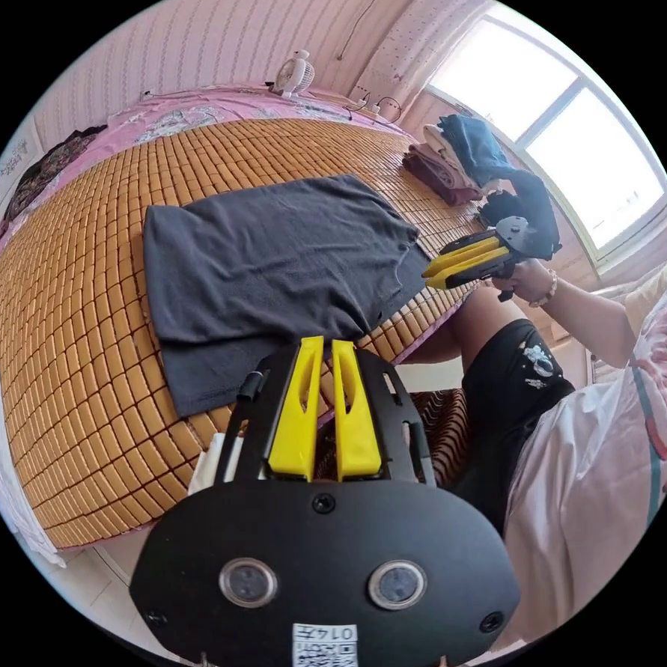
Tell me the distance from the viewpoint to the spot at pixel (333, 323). Around 32.0 centimeters
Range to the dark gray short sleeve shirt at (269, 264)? Around 32.1 centimeters
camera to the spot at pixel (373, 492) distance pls Around 4.7 centimeters
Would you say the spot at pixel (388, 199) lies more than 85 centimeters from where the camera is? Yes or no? No
